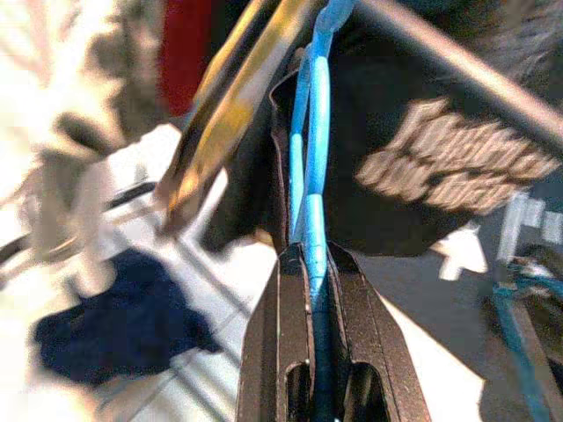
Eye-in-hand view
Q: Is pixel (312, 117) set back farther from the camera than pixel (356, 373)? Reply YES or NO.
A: YES
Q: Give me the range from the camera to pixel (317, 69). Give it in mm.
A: 112
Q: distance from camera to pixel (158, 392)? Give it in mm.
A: 826
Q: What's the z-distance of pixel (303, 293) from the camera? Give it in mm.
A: 77
